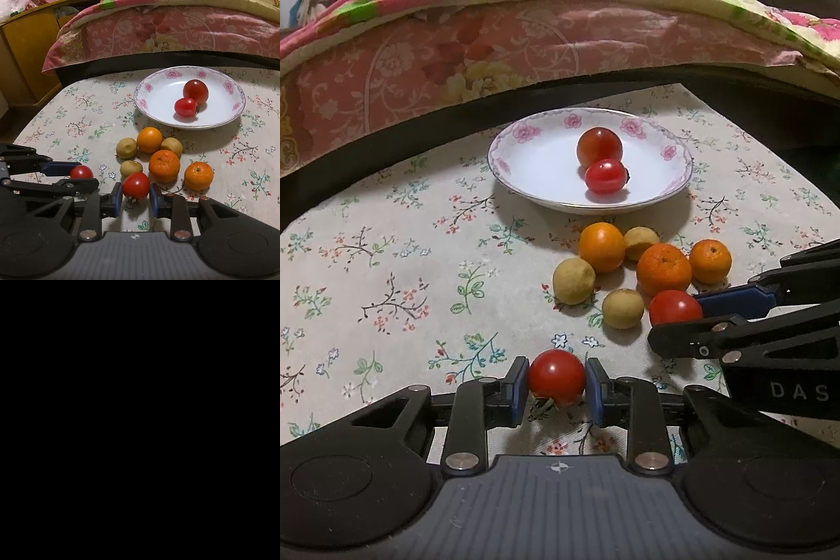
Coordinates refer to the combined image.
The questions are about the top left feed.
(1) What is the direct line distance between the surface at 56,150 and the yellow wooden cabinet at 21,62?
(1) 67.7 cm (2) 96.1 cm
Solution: (1) 67.7 cm
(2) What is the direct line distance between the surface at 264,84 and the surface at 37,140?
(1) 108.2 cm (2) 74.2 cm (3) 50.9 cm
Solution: (3) 50.9 cm
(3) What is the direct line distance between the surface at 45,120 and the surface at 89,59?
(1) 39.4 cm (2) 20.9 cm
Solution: (2) 20.9 cm
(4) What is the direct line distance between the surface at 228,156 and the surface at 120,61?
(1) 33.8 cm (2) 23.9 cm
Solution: (1) 33.8 cm
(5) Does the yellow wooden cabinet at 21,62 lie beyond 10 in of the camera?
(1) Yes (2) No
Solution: (1) Yes
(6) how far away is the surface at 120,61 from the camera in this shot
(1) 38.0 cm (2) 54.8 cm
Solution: (1) 38.0 cm
